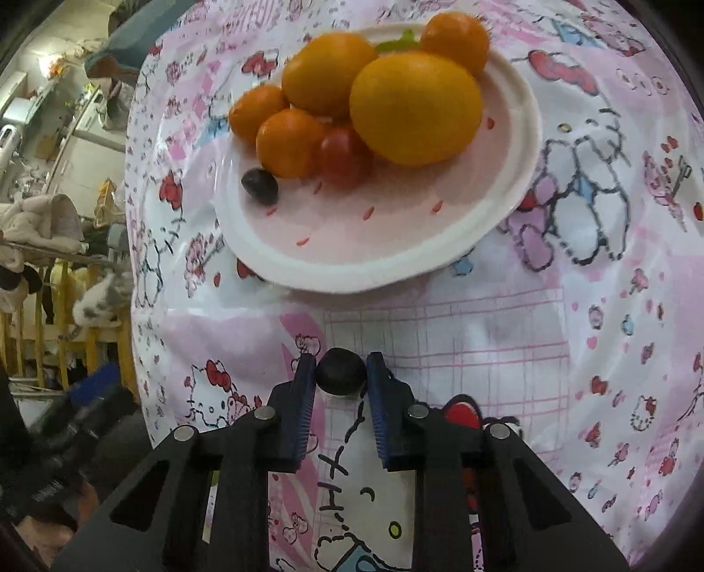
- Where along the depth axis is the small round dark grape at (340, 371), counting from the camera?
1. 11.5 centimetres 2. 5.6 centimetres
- 1
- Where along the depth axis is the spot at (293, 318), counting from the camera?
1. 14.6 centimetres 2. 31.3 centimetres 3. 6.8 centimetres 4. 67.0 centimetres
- 1
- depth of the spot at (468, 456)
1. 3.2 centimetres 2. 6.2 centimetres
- 2
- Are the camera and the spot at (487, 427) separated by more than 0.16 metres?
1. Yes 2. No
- 2
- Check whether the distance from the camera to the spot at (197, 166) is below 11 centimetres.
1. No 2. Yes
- 1
